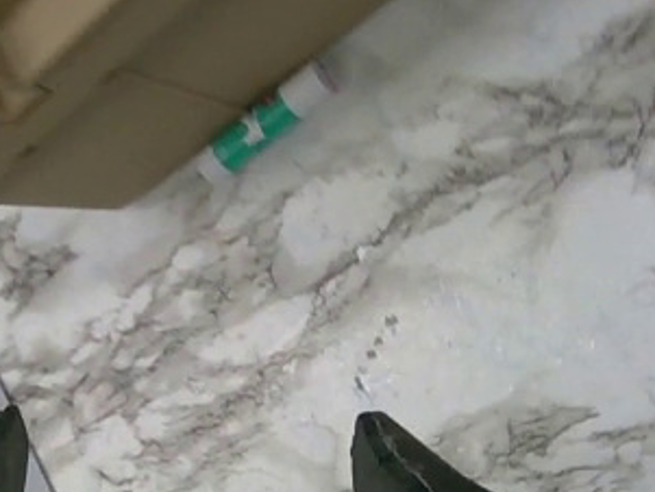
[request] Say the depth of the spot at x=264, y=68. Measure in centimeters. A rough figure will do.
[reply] 42 centimeters.
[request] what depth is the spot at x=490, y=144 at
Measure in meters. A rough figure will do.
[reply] 0.41 meters.
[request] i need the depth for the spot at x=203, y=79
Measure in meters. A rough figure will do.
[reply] 0.39 meters.
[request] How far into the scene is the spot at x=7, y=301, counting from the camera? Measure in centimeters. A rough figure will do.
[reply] 54 centimeters.
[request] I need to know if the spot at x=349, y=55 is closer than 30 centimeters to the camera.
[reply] Nope.
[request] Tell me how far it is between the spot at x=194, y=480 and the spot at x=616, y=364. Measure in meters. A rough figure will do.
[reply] 0.23 meters.
